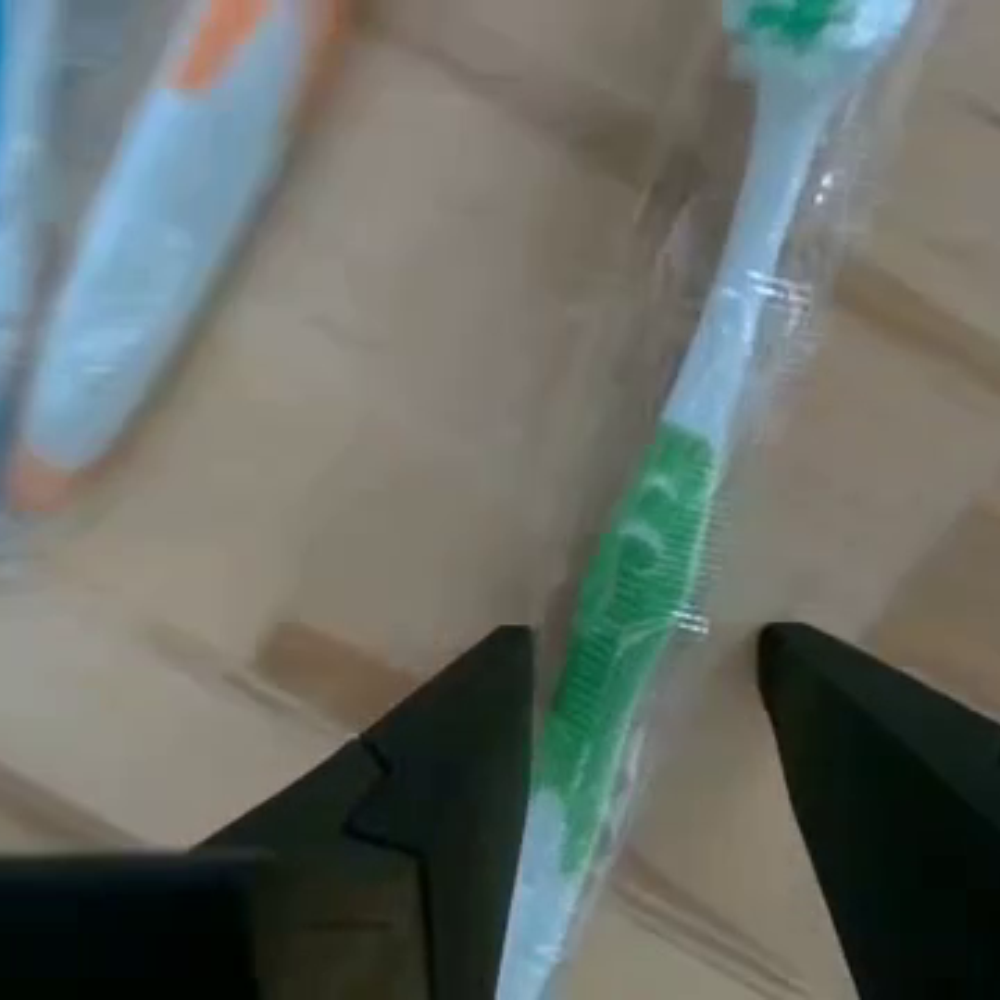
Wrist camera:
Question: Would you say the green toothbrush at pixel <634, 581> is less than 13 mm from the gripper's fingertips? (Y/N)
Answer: N

